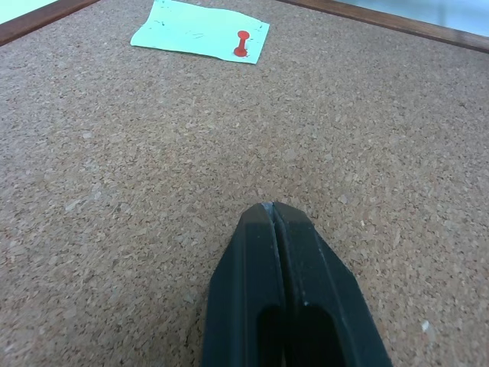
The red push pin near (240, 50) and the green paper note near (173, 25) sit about 2.0 in from each other.
